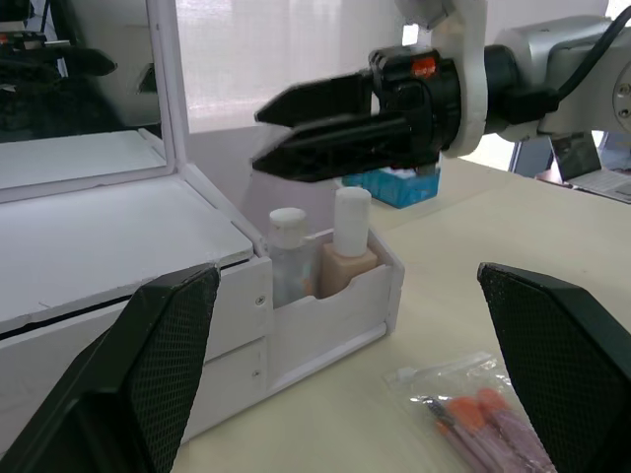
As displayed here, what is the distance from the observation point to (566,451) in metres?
0.07

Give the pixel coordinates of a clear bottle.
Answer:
(288, 257)

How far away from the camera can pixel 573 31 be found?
204 mm

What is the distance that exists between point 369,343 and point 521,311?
0.773 ft

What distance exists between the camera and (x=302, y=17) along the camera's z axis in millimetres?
834

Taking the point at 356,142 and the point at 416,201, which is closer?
the point at 356,142

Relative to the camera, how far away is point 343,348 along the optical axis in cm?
28.5

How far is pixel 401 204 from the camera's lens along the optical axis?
531 millimetres

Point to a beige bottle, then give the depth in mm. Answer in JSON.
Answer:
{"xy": [347, 250], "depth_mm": 277}

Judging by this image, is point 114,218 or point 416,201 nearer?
point 114,218

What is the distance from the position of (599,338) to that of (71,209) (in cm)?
26.2

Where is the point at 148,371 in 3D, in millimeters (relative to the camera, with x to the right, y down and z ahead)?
(-27, 22, 63)

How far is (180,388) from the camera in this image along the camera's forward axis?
0.07 m

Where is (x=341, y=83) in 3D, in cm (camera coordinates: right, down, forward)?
(1.9, -9.5, 24.7)

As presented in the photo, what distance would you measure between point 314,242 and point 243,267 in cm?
7.4

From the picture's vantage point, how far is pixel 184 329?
3.02 inches

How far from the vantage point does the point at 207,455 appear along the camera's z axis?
0.731ft
